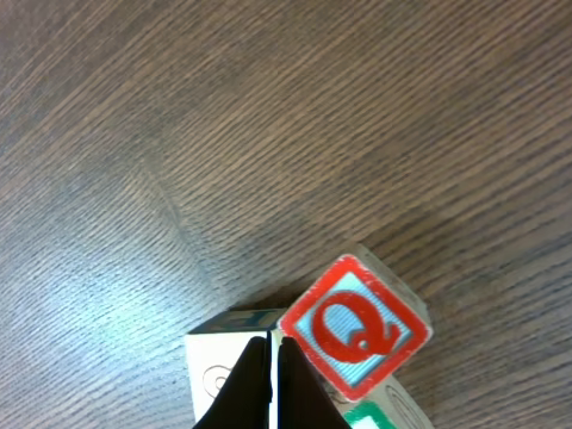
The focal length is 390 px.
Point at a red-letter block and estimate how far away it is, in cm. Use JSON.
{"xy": [358, 325], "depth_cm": 10.1}
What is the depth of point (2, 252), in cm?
17.8
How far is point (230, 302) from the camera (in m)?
0.14
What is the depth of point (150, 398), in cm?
15.6
